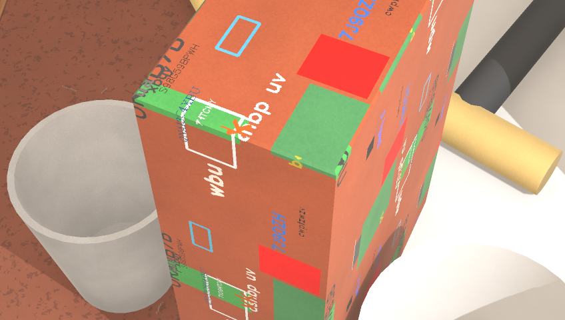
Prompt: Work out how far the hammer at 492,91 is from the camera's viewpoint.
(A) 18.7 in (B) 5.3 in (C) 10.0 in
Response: (A)

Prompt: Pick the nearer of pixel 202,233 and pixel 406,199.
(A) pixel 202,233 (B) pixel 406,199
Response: (A)

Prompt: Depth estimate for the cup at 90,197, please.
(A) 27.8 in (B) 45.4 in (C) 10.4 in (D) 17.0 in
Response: (D)

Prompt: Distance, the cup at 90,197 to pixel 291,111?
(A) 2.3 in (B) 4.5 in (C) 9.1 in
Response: (C)

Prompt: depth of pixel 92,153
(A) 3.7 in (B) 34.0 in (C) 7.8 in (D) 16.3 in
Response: (D)

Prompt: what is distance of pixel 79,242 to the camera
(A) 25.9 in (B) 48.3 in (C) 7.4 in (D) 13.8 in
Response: (D)

